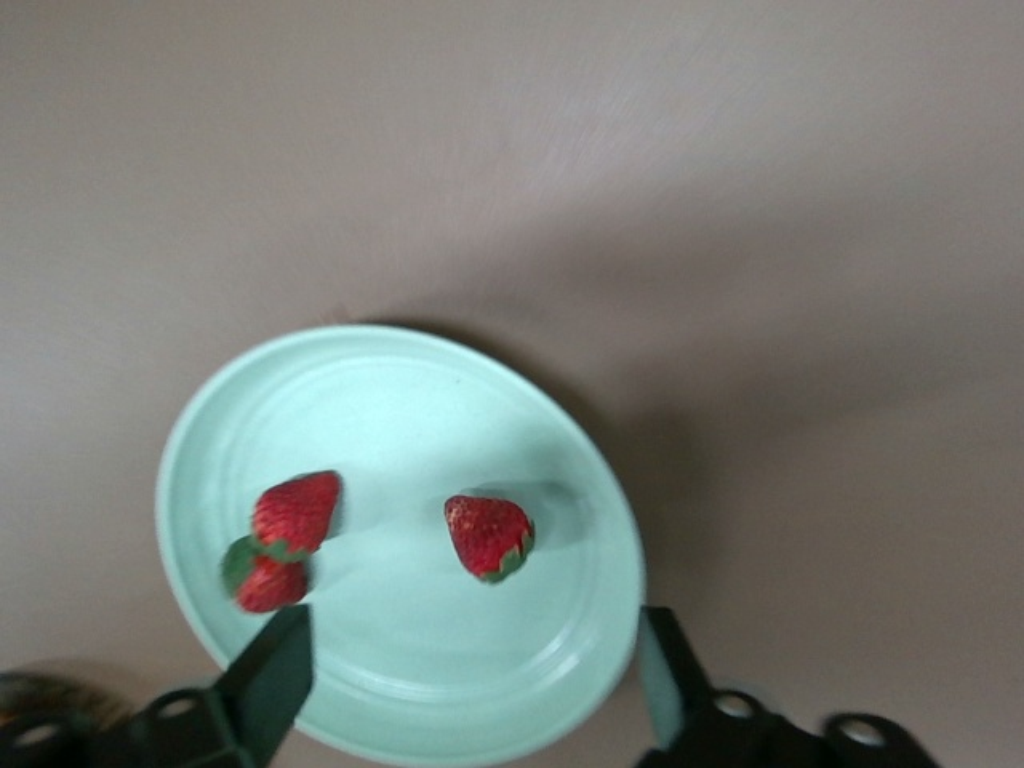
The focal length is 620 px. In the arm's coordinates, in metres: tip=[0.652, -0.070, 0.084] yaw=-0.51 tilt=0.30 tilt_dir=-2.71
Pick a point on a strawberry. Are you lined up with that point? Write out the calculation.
Strawberry: at (492, 532)
Going straight down, the gripper lands at: (528, 482)
Offset right in the image ≈ -0.010 m
Offset up in the image ≈ -0.009 m
Image right, in the arm's axes = (cos(yaw), sin(yaw)) = (cos(-0.51), sin(-0.51)) = (0.873, -0.488)
Image up, in the arm's axes = (-sin(yaw), cos(yaw)) = (0.488, 0.873)
Move = offset right × image right + offset up × image up = -0.010 × (0.873, -0.488) + (-0.009) × (0.488, 0.873) = (-0.013, -0.003) m
Target = tip + move = (0.652, -0.070) + (-0.013, -0.003) = (0.639, -0.073) m
Length of the move = √((-0.013)² + (-0.003)²) = 0.013 m
Lined up (within 0.02 m)? 0.013 < 0.02, so yes
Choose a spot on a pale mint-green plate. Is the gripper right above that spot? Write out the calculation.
Pale mint-green plate: at (445, 668)
Going straight down, the gripper lands at: (528, 482)
Offset right in the image ≈ -0.038 m
Offset up in the image ≈ -0.094 m
Image right, in the arm's axes = (cos(yaw), sin(yaw)) = (cos(-0.51), sin(-0.51)) = (0.873, -0.488)
Image up, in the arm's axes = (-sin(yaw), cos(yaw)) = (0.488, 0.873)
Move = offset right × image right + offset up × image up = -0.038 × (0.873, -0.488) + (-0.094) × (0.488, 0.873) = (-0.079, -0.064) m
Target = tip + move = (0.652, -0.070) + (-0.079, -0.064) = (0.573, -0.134) m
Length of the move = √((-0.079)² + (-0.064)²) = 0.102 m
Lined up (within 0.02 m)? 0.102 ≥ 0.02, so no
